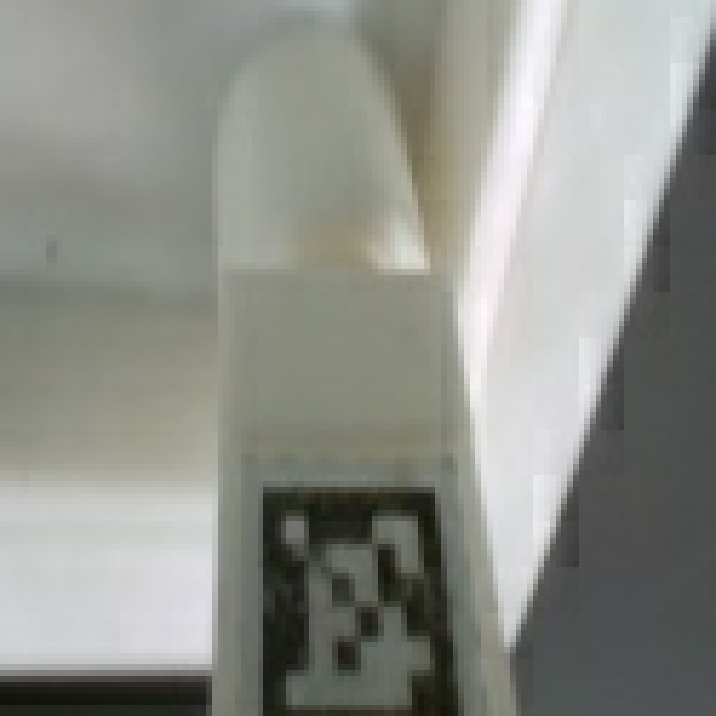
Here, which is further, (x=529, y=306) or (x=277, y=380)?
(x=529, y=306)

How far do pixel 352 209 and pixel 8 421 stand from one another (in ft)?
0.199

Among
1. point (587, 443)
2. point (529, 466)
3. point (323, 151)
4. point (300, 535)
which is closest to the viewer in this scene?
point (300, 535)

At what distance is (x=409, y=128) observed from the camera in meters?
0.151

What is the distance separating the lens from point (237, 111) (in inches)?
5.52

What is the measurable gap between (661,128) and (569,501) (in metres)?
0.088

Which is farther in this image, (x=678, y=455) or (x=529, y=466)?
(x=678, y=455)

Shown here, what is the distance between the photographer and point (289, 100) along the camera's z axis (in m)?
0.135

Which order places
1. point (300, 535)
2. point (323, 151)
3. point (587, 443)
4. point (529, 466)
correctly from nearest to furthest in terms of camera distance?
point (300, 535) → point (323, 151) → point (529, 466) → point (587, 443)

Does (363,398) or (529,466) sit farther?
(529,466)

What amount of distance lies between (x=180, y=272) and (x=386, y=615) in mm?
86

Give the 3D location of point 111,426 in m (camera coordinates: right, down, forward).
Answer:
(-0.040, 0.006, 0.146)

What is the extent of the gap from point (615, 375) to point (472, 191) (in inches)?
2.90

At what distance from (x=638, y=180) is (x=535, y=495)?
0.039 metres

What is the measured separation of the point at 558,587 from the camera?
219mm

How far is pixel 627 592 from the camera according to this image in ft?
0.738

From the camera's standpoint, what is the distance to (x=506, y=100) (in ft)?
0.399

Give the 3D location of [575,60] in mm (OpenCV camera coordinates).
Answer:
(28, -22, 120)

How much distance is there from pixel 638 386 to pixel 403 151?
0.253ft

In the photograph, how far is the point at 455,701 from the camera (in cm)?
7.9

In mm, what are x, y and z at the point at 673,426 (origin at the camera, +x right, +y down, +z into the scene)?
(69, 8, 201)

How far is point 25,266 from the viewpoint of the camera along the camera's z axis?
5.98 inches

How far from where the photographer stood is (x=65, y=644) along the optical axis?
15.3cm
